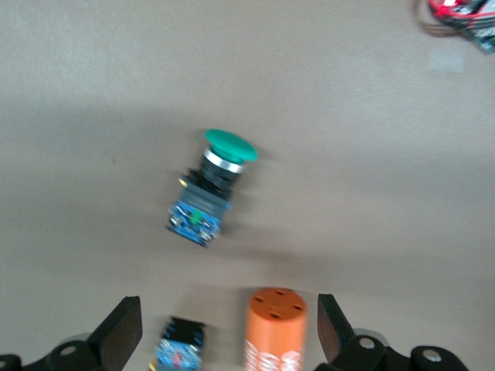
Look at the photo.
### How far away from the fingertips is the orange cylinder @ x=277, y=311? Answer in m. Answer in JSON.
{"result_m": 0.076}

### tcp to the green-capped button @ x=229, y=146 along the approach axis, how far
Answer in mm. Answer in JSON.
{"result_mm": 38}

